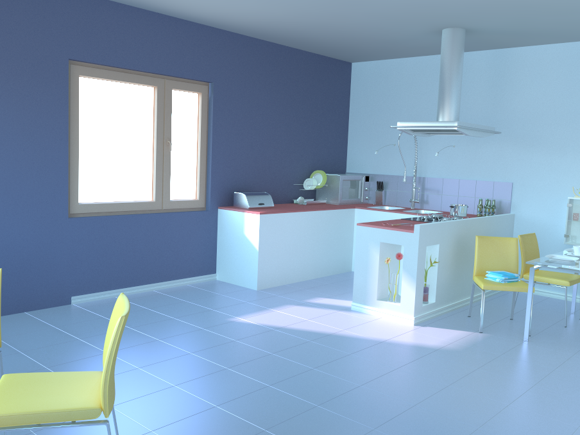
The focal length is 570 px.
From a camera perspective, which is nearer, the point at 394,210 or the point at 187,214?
the point at 187,214

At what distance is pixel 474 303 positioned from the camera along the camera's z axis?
5.32 m

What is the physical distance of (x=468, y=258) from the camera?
5.15m

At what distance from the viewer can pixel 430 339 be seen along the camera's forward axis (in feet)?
13.7

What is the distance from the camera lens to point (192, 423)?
2724 mm

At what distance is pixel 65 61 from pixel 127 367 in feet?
8.16

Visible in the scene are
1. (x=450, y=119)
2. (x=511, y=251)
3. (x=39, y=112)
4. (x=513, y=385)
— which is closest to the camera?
(x=513, y=385)

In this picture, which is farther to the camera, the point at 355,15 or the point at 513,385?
the point at 355,15

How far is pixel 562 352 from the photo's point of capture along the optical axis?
399cm

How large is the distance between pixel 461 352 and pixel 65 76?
3.62m

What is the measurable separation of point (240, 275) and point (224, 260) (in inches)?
10.3

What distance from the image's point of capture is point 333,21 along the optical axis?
5053 millimetres

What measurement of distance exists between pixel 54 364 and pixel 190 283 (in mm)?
2251

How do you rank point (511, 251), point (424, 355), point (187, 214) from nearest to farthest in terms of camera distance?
1. point (424, 355)
2. point (511, 251)
3. point (187, 214)

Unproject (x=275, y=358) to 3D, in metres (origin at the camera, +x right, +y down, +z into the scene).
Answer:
(-0.09, 0.90, 3.64)

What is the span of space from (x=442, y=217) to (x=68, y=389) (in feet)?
13.6

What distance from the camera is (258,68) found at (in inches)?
236

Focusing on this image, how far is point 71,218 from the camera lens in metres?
4.63

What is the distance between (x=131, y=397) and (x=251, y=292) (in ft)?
7.96

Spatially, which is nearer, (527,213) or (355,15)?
(355,15)

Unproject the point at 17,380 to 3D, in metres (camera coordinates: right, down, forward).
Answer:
(-1.05, 0.63, 2.21)

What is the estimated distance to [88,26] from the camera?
4.57 metres

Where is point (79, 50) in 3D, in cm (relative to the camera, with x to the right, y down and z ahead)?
(-167, -133, 454)
